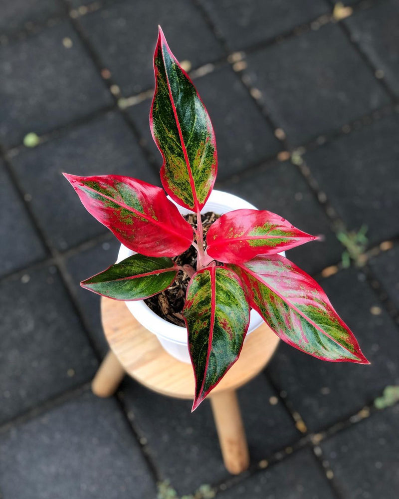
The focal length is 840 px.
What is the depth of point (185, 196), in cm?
69.8
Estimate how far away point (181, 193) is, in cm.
69.6
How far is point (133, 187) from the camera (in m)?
0.667
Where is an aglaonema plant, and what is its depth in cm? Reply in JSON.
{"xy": [223, 252], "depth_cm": 68.5}
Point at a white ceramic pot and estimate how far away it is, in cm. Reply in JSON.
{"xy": [163, 326], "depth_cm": 74.2}
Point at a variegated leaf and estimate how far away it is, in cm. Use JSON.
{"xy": [181, 132], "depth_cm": 67.5}
